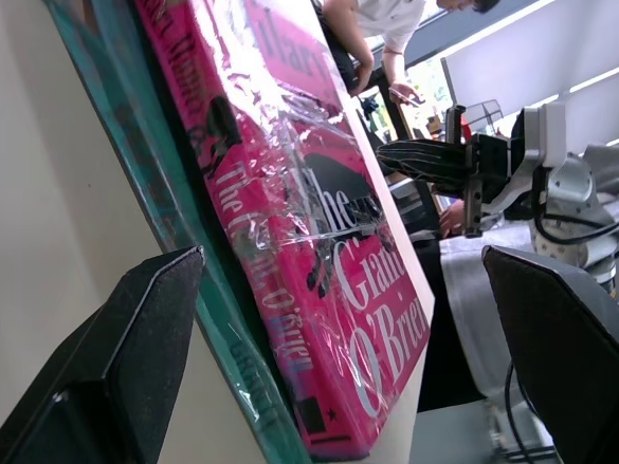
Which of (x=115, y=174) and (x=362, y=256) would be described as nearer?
(x=115, y=174)

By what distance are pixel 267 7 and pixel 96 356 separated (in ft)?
0.80

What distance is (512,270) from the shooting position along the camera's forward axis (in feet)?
0.29

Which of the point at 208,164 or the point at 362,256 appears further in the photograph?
the point at 362,256

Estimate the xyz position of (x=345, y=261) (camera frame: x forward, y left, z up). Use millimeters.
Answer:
(222, -19, -16)

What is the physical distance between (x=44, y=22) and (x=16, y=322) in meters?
0.13

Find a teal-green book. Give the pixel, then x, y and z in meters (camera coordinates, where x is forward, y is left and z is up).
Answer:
(187, 197), at (0.189, 0.055, 0.016)

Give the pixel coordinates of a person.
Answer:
(396, 17)

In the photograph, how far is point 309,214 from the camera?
207 millimetres

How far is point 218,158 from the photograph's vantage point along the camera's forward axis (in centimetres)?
18.5

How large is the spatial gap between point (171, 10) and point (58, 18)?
0.05m

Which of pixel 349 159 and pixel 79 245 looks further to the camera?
pixel 349 159

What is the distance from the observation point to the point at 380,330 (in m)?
0.23

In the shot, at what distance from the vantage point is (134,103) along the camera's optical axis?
0.610 feet

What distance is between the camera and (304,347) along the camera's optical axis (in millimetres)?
179

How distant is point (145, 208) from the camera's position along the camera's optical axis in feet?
0.61

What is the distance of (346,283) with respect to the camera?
21.4 centimetres

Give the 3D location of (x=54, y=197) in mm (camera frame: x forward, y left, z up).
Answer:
(146, 90, 12)

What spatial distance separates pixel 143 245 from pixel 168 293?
0.11m
